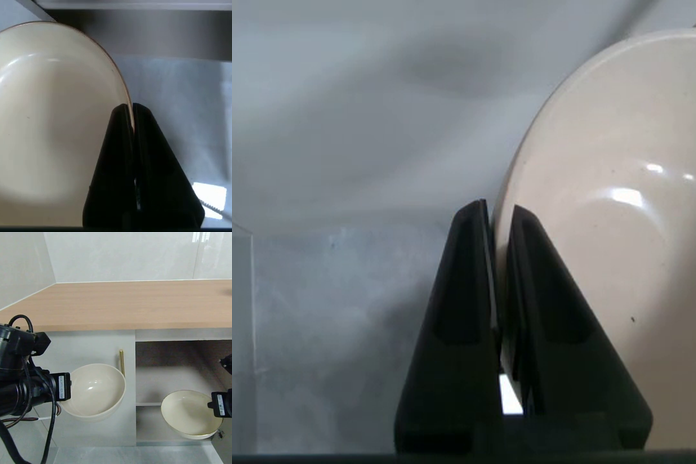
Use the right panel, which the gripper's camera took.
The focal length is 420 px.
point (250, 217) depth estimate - 54.8 cm
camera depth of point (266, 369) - 70.1 cm
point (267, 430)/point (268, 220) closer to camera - point (268, 220)
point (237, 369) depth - 62.7 cm
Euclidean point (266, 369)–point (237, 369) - 7.9 cm
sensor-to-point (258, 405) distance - 69.3 cm
